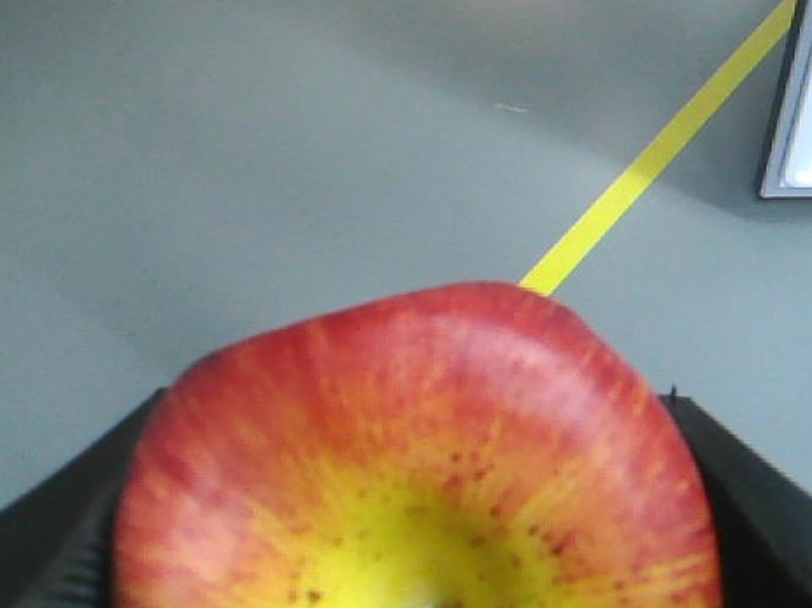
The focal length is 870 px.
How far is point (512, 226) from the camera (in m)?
1.532
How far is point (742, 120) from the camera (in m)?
1.650
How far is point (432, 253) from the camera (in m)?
1.513
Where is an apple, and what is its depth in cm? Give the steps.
Location: (423, 486)
Edge pixels: (125, 484), (700, 484)
Size in pixels = 700 - 125 = 575 px
Actual size: about 5.9 cm
Depth = focal length * actual size / size in pixels = 870 * 5.9 / 575 = 8.9 cm
